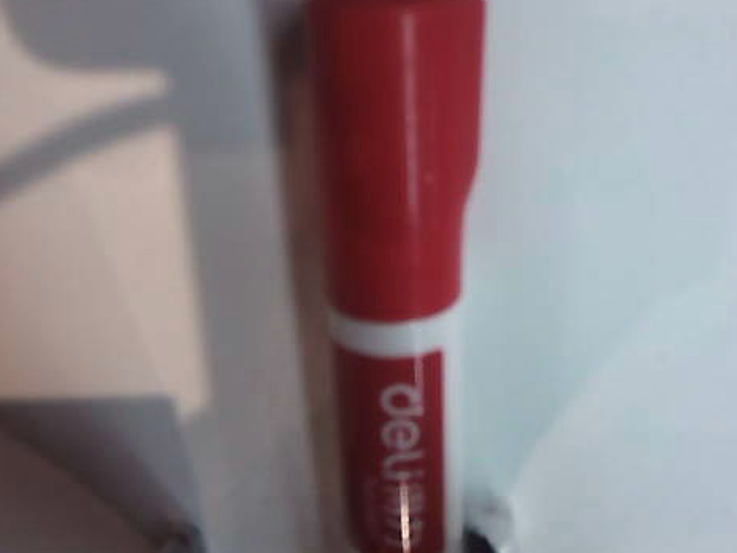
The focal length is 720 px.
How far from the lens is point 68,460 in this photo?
0.329 ft

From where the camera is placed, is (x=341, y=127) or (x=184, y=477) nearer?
(x=341, y=127)

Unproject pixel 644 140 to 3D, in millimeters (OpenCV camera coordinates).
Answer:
(32, -16, 82)

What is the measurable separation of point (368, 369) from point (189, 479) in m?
0.038

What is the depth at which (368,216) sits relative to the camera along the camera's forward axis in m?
0.071

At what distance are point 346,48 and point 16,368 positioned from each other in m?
0.061

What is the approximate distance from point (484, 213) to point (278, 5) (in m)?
0.033

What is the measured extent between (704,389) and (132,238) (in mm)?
77

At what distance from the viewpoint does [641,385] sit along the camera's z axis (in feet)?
0.319

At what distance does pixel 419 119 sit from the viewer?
2.63 inches

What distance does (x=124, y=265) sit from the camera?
0.290 feet

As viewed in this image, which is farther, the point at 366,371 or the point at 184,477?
the point at 184,477

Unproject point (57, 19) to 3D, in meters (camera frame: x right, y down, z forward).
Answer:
(-0.032, -0.027, 0.076)

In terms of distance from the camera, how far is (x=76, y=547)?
10.7 centimetres

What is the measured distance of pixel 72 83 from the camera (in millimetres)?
79

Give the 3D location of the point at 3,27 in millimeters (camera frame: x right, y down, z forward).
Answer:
(-38, -26, 77)

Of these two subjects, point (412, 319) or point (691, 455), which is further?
point (691, 455)

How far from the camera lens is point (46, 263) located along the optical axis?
88 millimetres

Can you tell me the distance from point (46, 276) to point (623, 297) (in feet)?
0.234

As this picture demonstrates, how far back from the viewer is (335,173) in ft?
0.234
